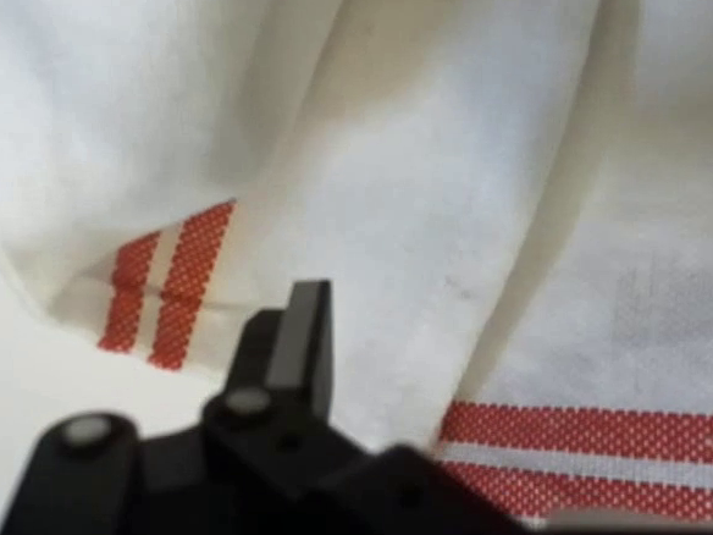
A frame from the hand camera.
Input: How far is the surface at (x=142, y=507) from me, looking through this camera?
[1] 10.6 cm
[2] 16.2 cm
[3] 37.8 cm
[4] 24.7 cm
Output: 1
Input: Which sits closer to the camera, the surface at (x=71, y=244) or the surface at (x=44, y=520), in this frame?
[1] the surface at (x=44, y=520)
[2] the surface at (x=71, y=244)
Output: 1
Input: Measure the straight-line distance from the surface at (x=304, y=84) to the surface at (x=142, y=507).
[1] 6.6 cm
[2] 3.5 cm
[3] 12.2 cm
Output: 3
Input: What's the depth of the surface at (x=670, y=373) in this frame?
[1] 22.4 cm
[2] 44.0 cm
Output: 1
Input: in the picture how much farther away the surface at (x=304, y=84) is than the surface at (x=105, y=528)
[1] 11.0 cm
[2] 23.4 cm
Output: 1
